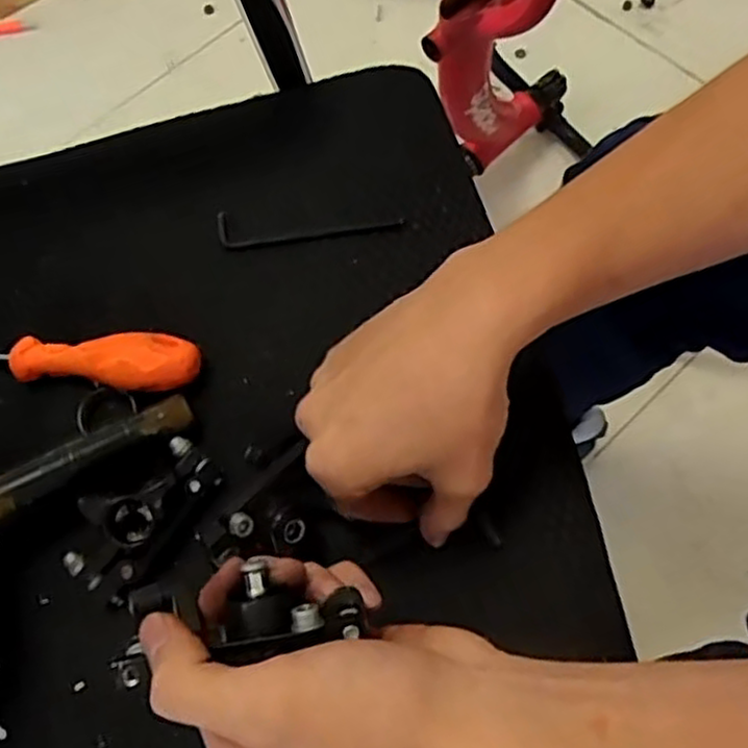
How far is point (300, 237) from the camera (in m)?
0.439
